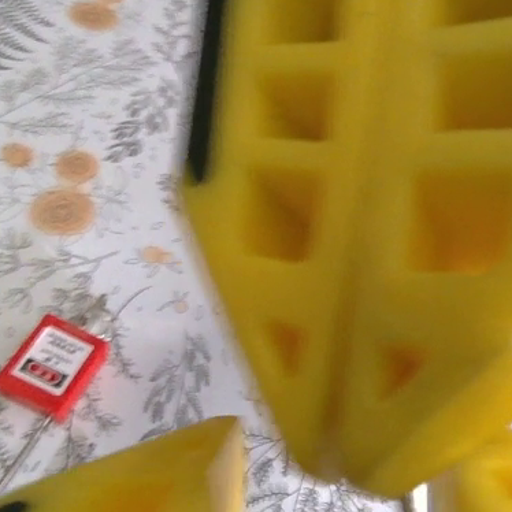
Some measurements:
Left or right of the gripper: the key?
With respect to the fingers, the key is located on the left.
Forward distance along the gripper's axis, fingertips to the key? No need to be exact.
The key lies ahead of the gripper tips, along the gripper axis, by 15 centimetres.
